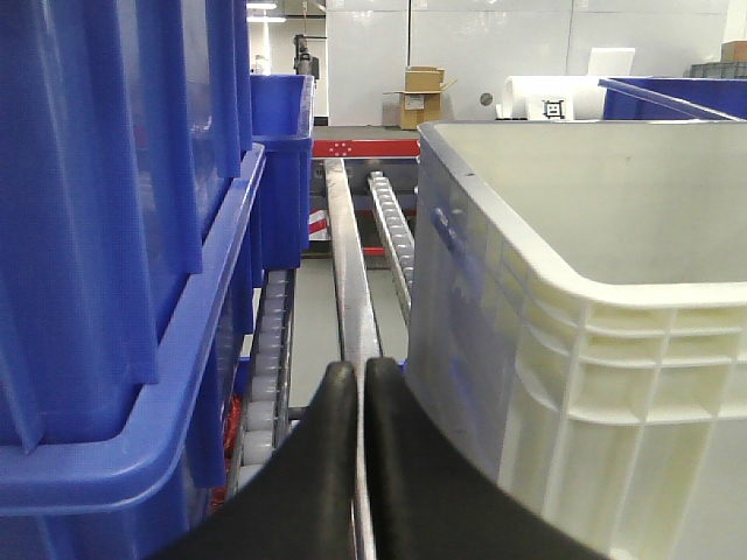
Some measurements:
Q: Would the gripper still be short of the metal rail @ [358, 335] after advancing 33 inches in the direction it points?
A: No
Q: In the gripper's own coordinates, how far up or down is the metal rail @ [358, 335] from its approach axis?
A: 7.6 inches down
